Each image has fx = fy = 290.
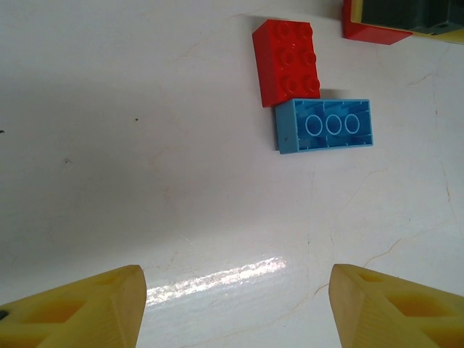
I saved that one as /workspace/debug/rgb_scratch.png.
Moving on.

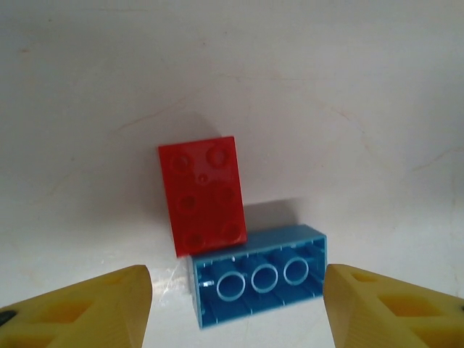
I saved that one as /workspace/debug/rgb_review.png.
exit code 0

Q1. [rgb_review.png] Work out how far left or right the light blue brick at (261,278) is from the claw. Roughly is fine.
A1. 1 cm right

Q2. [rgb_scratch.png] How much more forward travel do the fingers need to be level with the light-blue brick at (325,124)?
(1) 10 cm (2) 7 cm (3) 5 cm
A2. 1

